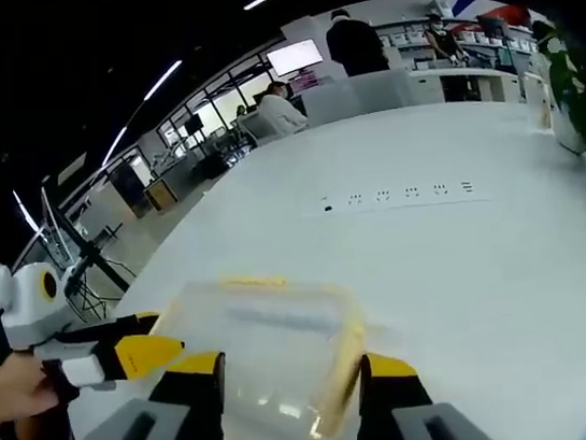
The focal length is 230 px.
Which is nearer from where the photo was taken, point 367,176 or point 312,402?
point 312,402

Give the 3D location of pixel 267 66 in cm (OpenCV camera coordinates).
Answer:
(-53.7, -340.2, 412.4)

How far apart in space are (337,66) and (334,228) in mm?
3887

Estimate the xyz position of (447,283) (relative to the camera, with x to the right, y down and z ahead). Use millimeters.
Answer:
(140, 53, 164)

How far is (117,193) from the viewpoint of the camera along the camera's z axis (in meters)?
4.516

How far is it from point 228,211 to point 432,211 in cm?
42.5

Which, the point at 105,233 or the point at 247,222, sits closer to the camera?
the point at 247,222

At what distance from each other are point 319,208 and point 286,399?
27.4 cm

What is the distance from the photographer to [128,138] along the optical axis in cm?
455.5

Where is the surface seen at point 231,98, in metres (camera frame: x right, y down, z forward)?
(-1.383, -2.854, 4.589)

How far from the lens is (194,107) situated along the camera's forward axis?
4.688m

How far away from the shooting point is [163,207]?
4.273 meters

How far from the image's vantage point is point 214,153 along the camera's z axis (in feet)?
14.238

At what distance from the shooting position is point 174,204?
13.400 feet

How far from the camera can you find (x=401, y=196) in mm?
290

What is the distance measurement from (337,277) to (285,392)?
0.129 meters

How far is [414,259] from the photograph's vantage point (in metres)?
0.202

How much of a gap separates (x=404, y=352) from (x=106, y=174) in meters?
6.549

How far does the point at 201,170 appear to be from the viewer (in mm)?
4452

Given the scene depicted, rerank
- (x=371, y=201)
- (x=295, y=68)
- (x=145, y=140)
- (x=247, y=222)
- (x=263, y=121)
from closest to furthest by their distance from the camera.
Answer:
(x=371, y=201)
(x=247, y=222)
(x=263, y=121)
(x=295, y=68)
(x=145, y=140)

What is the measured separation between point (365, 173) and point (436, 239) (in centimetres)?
20.3

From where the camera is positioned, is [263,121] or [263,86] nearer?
[263,121]

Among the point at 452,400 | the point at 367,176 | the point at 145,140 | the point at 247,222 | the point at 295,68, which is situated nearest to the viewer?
the point at 452,400
